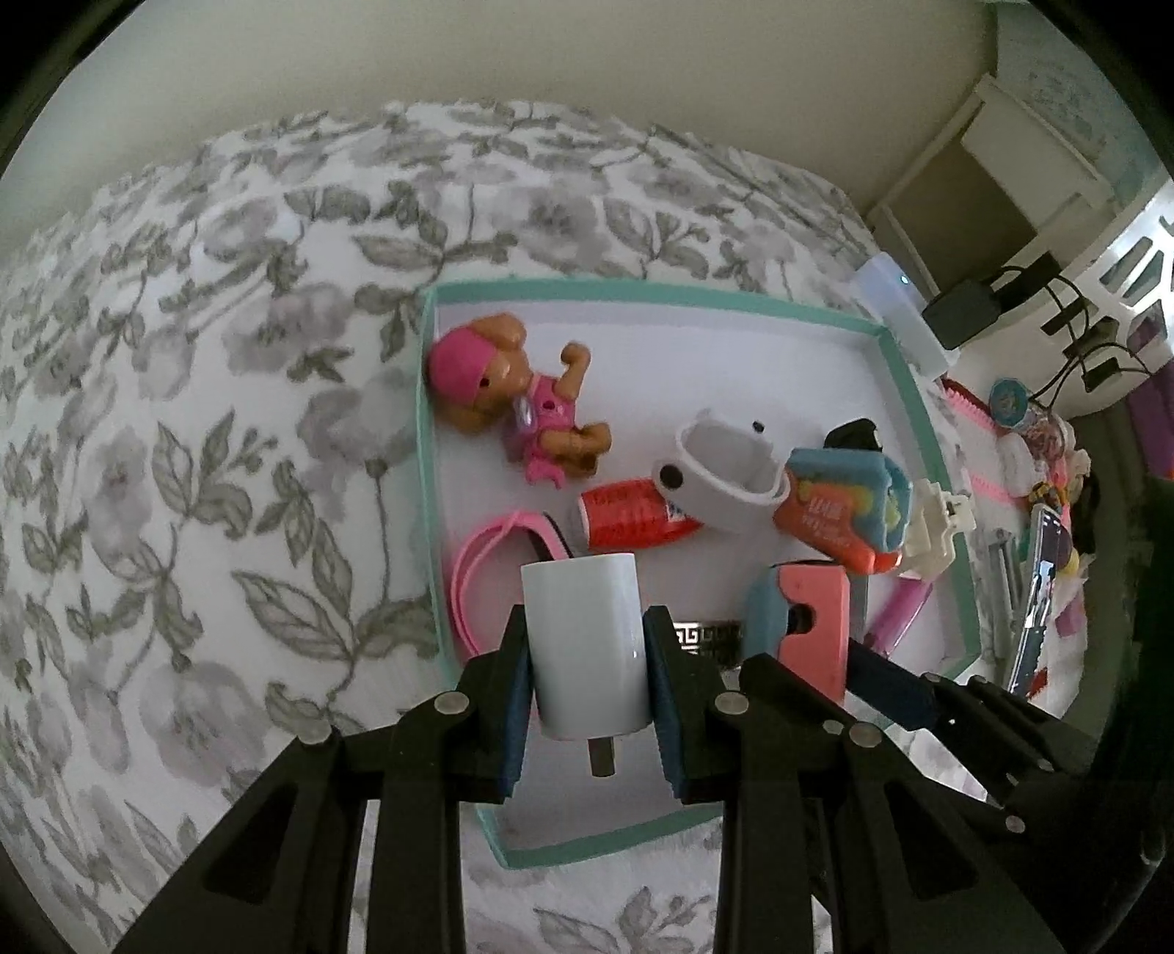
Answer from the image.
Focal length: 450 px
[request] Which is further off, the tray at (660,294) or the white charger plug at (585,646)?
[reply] The tray.
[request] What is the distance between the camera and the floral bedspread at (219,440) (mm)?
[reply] About 160mm.
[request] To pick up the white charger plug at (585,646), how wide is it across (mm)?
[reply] About 26mm.
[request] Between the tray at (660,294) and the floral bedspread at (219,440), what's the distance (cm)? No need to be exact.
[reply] About 23cm.
